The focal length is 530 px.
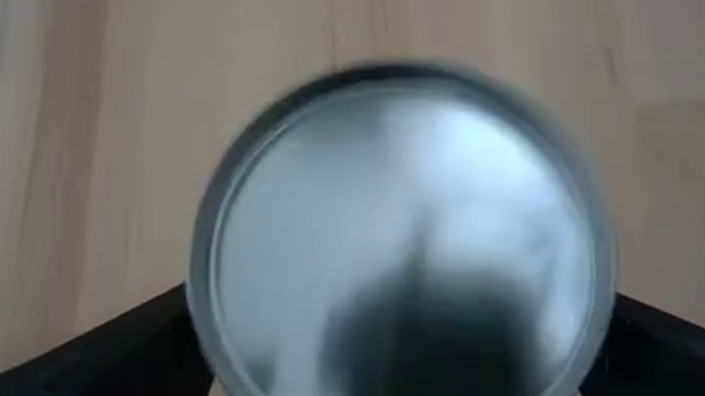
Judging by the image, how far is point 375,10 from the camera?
0.21 m

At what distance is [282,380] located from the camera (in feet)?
0.27

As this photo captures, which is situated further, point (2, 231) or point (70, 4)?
point (70, 4)

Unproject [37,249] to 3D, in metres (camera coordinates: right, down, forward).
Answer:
(-0.121, 0.020, 0.200)

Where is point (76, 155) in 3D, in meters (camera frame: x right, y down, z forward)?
(-0.110, -0.017, 0.209)

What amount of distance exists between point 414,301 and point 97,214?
159 millimetres

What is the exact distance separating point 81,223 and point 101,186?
0.02 meters

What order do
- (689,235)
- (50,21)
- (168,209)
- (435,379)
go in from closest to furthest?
1. (435,379)
2. (689,235)
3. (168,209)
4. (50,21)

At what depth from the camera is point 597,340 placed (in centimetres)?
8.1

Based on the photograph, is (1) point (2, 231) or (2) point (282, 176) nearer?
(2) point (282, 176)

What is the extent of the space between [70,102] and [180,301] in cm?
16.4

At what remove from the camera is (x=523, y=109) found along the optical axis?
0.288 feet

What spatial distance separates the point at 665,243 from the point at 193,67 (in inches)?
7.30

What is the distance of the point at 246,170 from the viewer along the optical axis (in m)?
0.09

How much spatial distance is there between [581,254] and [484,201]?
0.02 metres

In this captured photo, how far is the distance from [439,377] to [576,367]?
0.02 meters

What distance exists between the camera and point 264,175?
9.1 centimetres

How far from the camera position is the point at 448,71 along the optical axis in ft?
0.30

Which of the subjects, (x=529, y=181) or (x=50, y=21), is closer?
(x=529, y=181)

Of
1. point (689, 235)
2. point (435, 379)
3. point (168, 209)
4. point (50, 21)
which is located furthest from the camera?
point (50, 21)

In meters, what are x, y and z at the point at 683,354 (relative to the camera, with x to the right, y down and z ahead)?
(0.047, 0.022, 0.073)

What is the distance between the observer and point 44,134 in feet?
0.70

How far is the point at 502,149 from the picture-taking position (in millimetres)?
87
